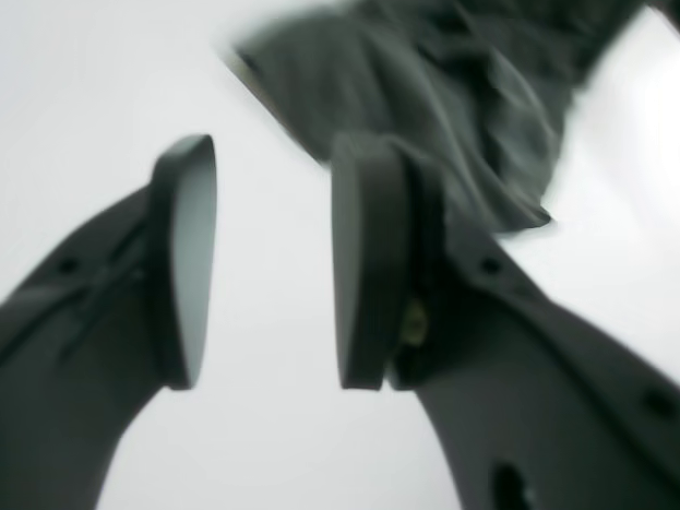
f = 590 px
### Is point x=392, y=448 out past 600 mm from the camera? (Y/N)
N

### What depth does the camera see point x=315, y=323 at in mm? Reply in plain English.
The picture puts point x=315, y=323 at a depth of 337 mm.

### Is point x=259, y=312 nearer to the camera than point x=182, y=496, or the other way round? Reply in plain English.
Of the two, point x=182, y=496 and point x=259, y=312, the one nearest the camera is point x=182, y=496.

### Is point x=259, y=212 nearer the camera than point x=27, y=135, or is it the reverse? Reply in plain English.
In the comparison between point x=259, y=212 and point x=27, y=135, the closer to the camera is point x=27, y=135.

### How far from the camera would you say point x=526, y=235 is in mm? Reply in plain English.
The distance between the lens and point x=526, y=235 is 453 mm.

